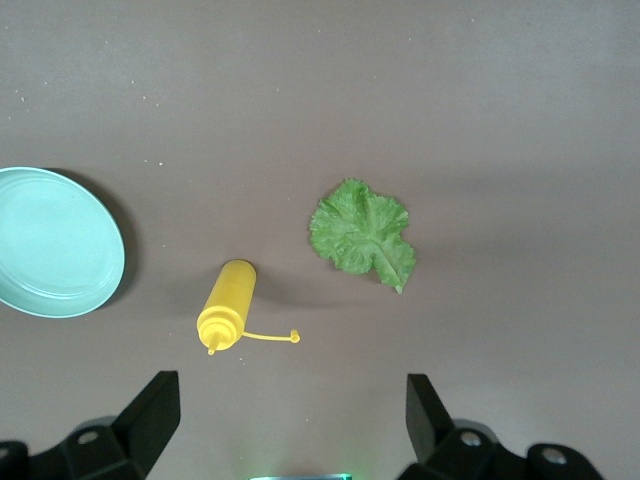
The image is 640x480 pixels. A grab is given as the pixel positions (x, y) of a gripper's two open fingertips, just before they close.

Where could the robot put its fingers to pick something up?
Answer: [[193, 306], [254, 329]]

